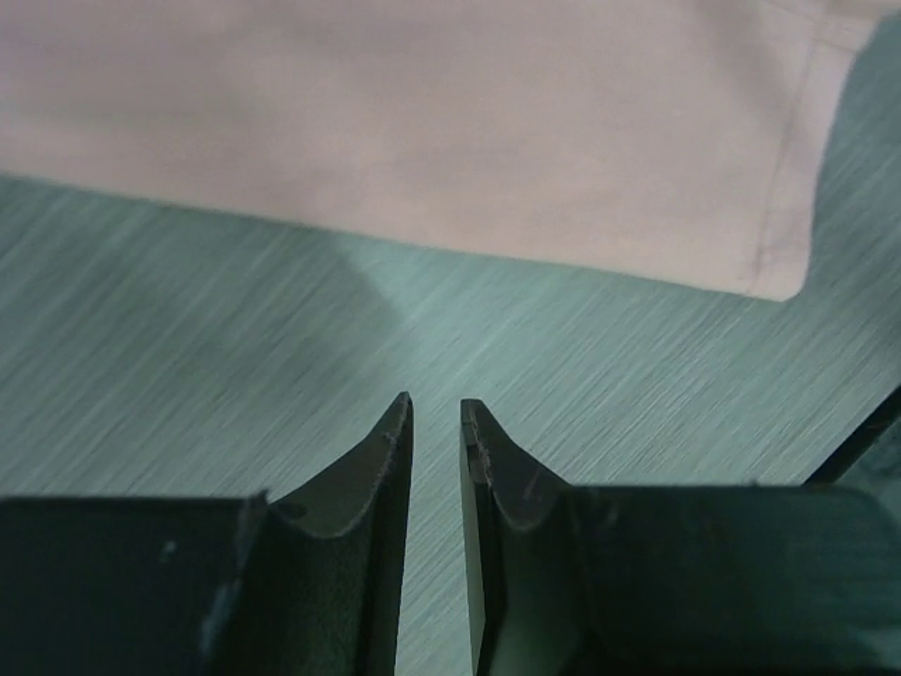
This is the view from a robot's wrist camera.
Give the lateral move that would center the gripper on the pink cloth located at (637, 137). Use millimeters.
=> 76 right
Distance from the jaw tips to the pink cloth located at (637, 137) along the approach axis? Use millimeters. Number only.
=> 115
